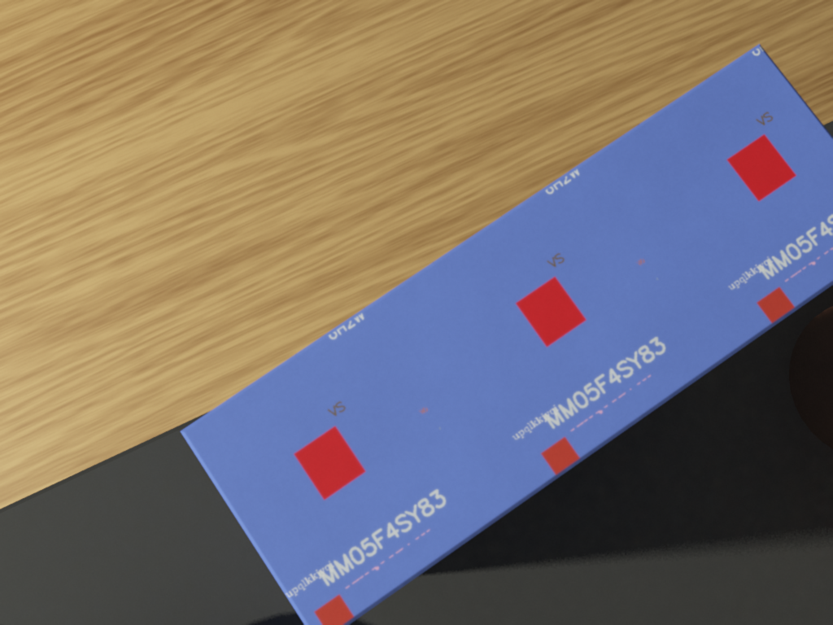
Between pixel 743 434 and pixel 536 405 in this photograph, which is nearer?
pixel 536 405

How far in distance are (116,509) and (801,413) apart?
27.6 cm

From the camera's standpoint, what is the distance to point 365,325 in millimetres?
236

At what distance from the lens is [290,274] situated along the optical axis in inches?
51.62

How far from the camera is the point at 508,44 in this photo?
1363 mm

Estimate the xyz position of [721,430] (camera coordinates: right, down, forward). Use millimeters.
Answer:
(122, 48, 435)

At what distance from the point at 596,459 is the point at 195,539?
0.162 meters

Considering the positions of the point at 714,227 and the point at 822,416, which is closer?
the point at 714,227

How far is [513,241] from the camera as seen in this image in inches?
9.44

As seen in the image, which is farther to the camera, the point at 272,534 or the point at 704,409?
the point at 704,409

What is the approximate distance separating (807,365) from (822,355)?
0.63 inches

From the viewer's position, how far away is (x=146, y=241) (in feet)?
4.326

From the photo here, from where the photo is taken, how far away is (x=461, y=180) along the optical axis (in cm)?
133.2

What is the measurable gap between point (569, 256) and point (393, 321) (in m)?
0.041

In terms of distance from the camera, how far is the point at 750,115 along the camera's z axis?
0.803 ft

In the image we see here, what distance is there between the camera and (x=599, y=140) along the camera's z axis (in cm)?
134.1

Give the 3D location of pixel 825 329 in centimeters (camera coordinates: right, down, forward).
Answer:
(15.5, 0.6, 41.1)

